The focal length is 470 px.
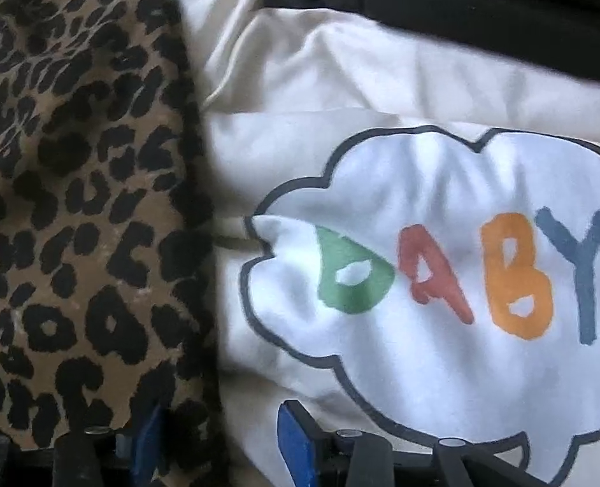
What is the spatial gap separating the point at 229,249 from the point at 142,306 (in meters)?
0.04

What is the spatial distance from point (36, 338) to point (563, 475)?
0.22 metres

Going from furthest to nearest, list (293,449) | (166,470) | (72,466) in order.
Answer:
(166,470), (293,449), (72,466)

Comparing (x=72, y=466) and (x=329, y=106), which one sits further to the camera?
(x=329, y=106)

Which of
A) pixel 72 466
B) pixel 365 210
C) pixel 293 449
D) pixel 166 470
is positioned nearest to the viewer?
pixel 72 466

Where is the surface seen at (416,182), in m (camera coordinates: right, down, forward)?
(0.044, -0.023, 0.175)

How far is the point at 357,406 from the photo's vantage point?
152mm

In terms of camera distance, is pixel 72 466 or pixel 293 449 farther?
pixel 293 449

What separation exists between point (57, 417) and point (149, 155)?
0.12 meters

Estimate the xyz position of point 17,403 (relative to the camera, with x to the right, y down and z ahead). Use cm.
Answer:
(-12.2, 6.9, 17.1)

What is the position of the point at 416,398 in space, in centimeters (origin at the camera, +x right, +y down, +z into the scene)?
(4.0, 5.0, 14.8)

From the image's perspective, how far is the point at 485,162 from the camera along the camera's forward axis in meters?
0.17

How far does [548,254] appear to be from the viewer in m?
0.16

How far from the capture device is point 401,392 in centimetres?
14.9

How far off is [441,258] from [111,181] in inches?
5.36

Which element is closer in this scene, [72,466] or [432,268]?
[72,466]

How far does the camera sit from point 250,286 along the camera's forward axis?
0.566 ft

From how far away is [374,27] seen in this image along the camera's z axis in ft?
0.66

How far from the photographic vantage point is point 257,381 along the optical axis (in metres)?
0.17

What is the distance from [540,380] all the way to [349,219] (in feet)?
0.31

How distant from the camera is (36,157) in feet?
0.62

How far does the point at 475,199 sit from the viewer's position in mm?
171

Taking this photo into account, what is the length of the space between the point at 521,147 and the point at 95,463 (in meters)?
0.17
